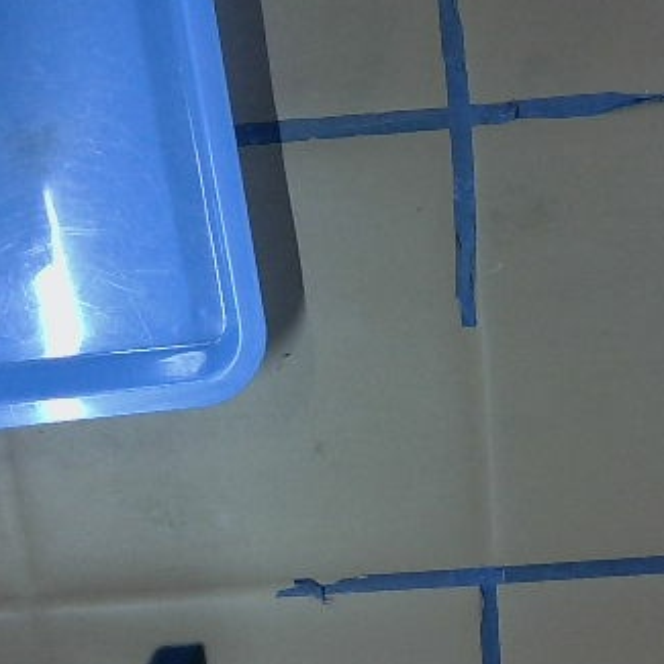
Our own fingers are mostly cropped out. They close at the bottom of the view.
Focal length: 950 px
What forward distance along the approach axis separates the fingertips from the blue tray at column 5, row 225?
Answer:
307 mm
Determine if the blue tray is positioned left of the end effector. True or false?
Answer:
True
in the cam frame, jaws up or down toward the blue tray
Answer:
Up
